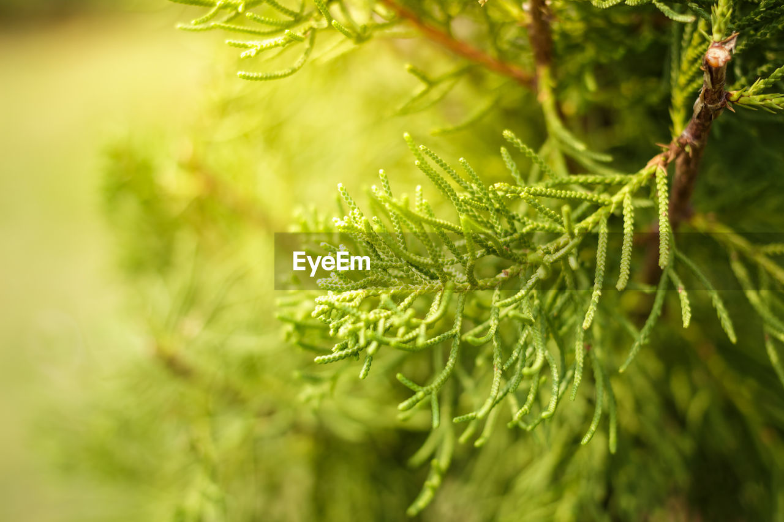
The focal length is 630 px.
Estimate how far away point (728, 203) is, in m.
0.176
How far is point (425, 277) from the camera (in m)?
0.125
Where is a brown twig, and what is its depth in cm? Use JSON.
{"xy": [693, 141], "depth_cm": 12.8}
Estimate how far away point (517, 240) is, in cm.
12.5
